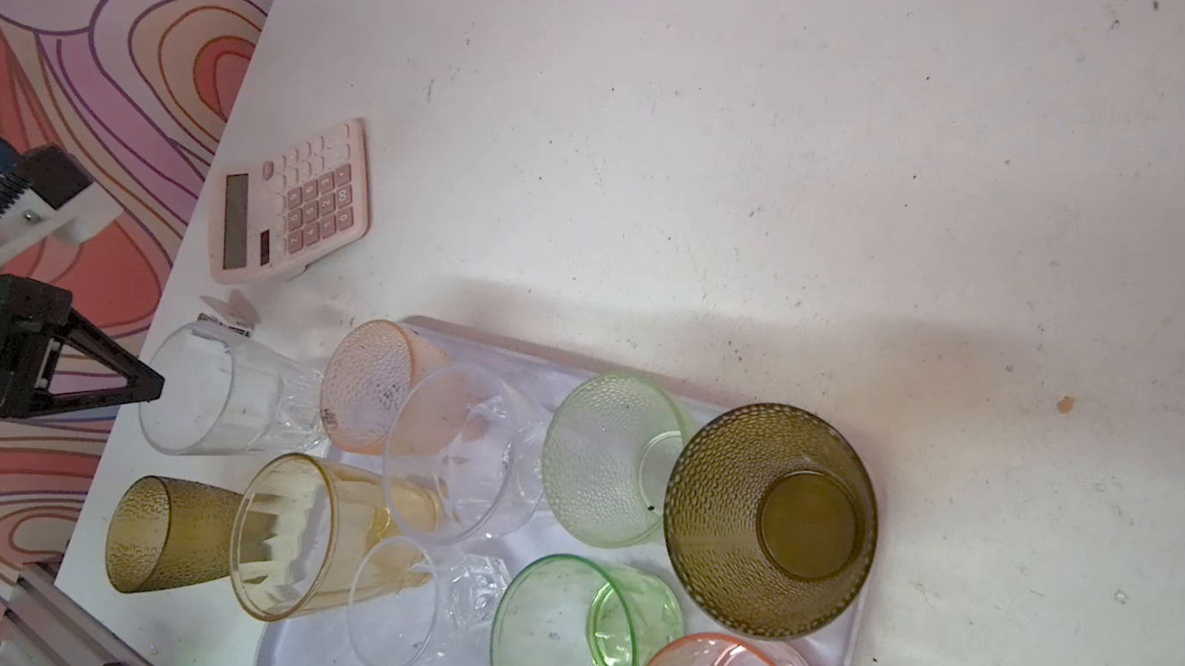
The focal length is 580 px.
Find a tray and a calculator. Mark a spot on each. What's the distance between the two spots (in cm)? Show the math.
Tray: pixel (305, 661), depth: about 41.0 cm
Calculator: pixel (294, 209), depth: about 50.9 cm
Gap in the image plane: about 33.1 cm
Depth gap = 50.9 - 41.0 = 9.9 cm
Straight-line distance = sqrt(gap in the image plane^2 + depth gap^2) = sqrt(33.1^2 + 9.9^2) = 34.5 cm
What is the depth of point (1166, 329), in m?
0.254
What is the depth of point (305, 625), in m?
0.417
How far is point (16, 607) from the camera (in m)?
0.582
